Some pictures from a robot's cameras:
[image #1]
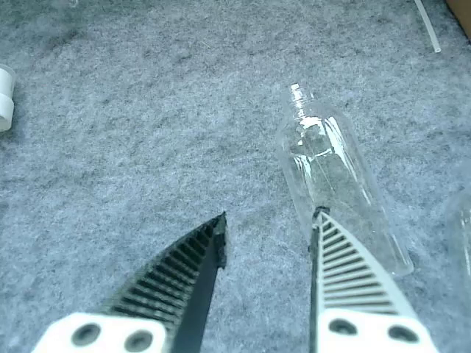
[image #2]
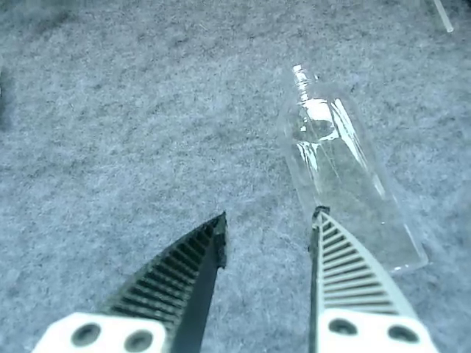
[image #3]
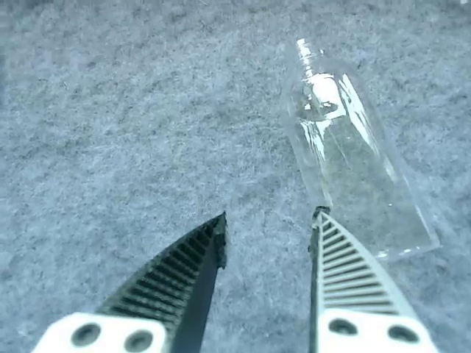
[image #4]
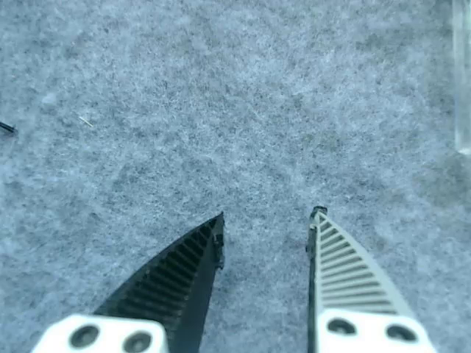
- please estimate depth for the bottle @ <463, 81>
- ~134 mm
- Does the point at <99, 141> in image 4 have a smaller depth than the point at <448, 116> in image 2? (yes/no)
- yes
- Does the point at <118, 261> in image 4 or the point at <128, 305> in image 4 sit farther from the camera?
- the point at <118, 261> in image 4
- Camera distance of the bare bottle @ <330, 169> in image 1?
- ~194 mm
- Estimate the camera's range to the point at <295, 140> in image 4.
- ~132 mm
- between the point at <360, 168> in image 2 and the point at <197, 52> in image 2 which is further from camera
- the point at <197, 52> in image 2
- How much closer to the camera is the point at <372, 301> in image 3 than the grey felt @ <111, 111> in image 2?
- 117 mm
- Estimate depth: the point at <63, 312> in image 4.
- ~130 mm
